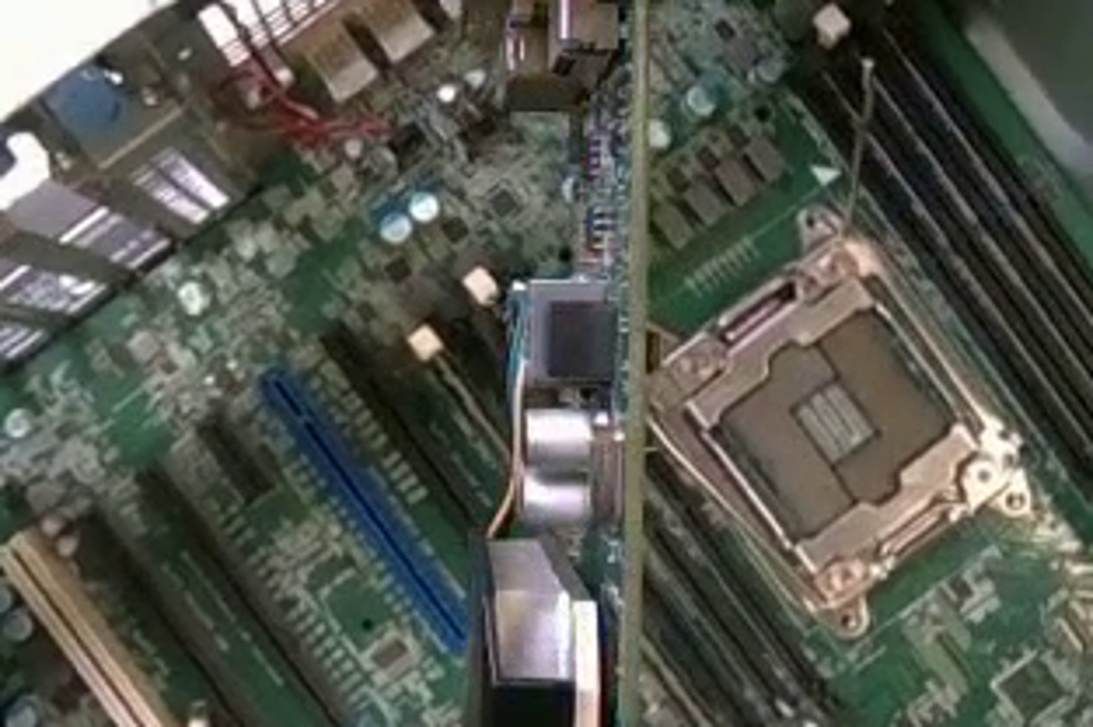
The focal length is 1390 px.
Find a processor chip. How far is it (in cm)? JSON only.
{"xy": [815, 410], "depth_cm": 37.3}
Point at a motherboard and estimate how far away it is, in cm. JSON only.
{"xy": [986, 592], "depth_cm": 37.5}
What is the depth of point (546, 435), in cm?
15.8
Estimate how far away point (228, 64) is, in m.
0.325
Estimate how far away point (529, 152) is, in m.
0.373
